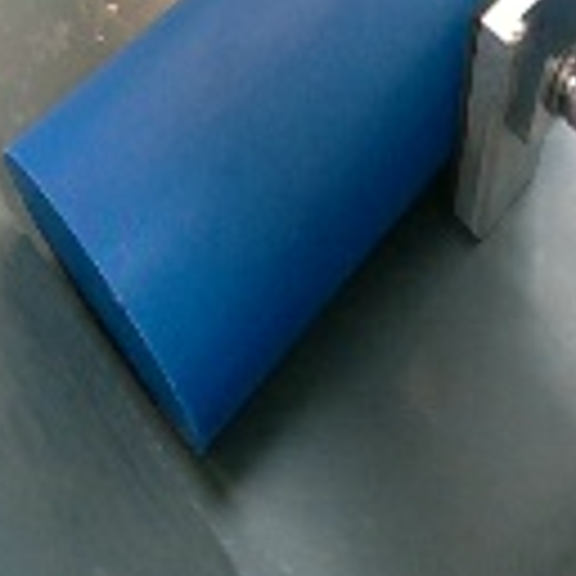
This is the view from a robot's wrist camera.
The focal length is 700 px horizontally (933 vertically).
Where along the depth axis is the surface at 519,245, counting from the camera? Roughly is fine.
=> 13 centimetres
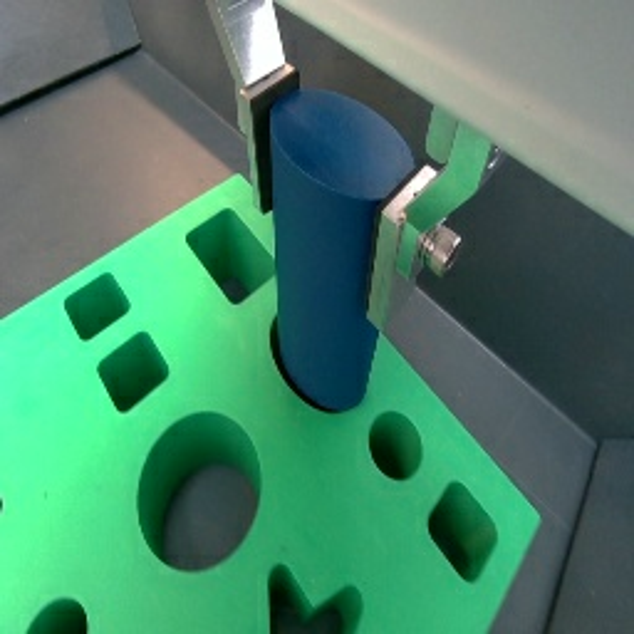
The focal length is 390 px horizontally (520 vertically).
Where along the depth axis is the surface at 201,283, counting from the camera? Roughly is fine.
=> 22 centimetres
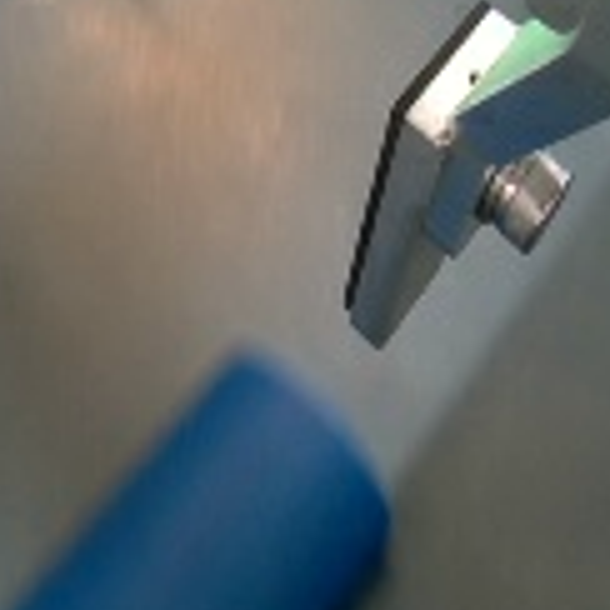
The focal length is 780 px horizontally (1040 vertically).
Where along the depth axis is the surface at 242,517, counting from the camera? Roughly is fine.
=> 16 centimetres
